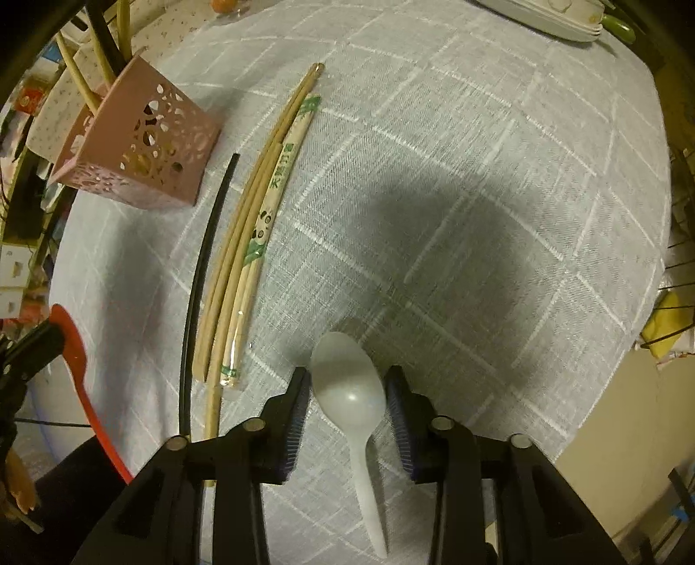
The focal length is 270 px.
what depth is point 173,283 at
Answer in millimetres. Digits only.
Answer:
158
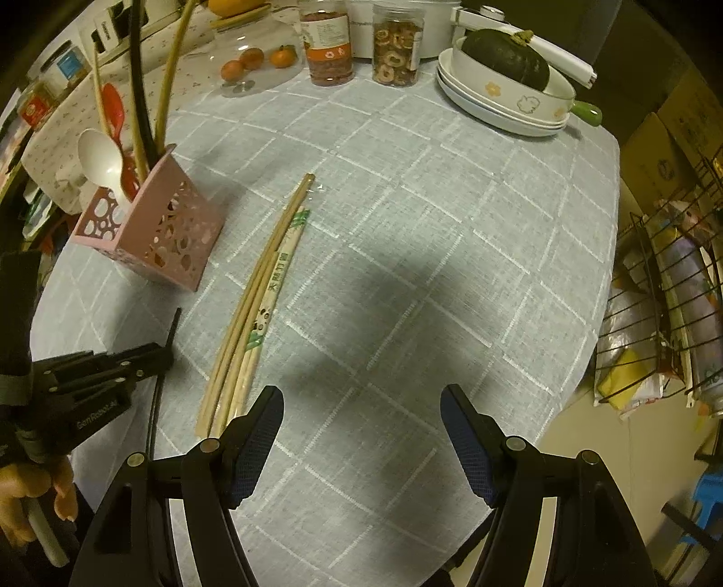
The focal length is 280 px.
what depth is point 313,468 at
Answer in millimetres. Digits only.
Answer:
170
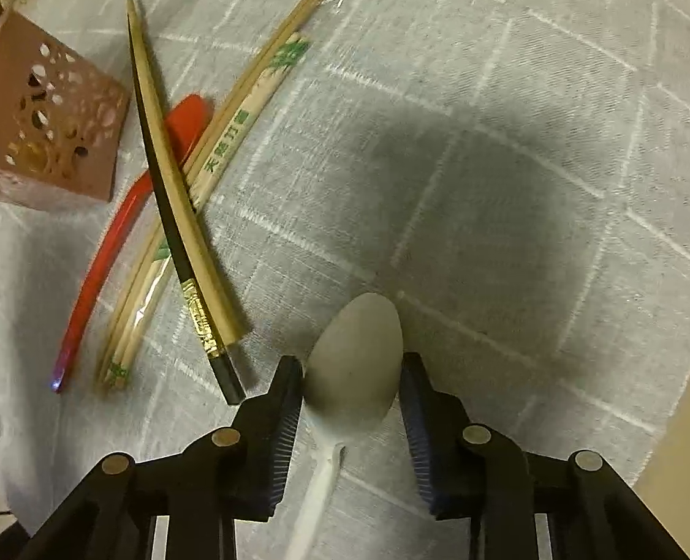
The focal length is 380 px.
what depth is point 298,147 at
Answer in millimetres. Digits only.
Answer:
147
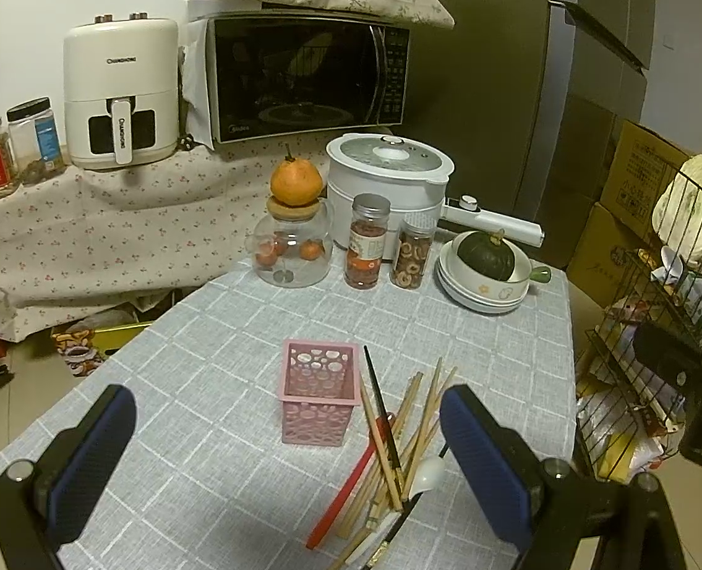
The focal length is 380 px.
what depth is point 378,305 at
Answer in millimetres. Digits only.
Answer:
608
